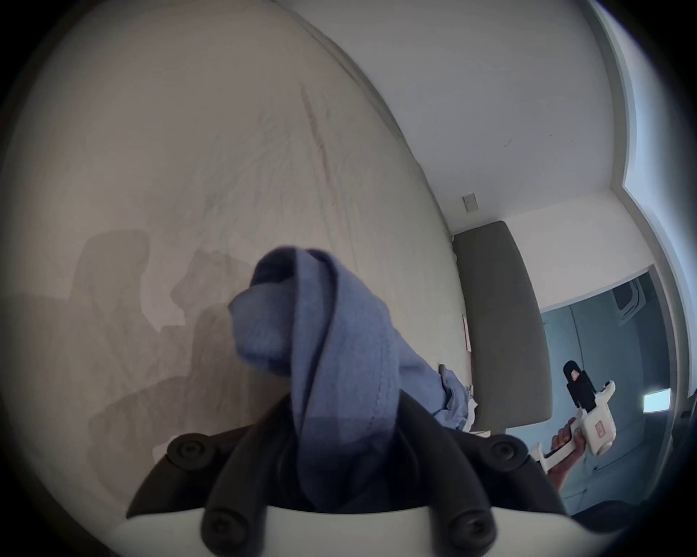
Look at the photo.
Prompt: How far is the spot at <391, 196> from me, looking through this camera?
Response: About 46 centimeters.

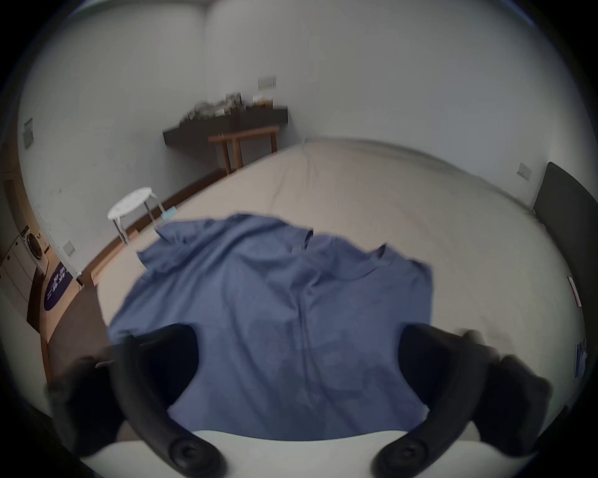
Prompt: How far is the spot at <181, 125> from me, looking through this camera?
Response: About 95 centimeters.

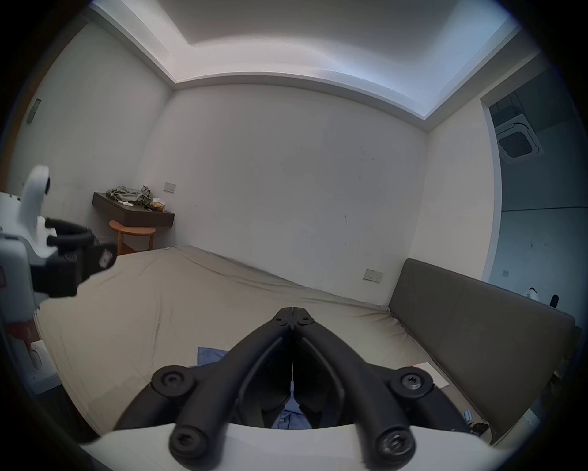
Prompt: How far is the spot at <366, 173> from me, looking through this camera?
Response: About 138 centimeters.

